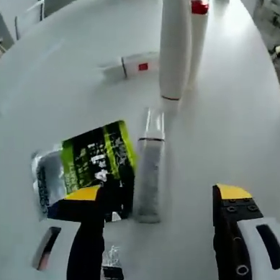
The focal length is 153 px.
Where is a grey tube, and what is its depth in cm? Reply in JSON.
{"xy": [150, 172], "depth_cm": 13.6}
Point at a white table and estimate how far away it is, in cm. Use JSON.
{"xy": [52, 88], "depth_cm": 24.5}
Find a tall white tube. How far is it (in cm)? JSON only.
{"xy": [173, 32], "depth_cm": 9.7}
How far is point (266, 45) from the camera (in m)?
1.372
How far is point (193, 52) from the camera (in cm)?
16.2
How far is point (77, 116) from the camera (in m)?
0.208
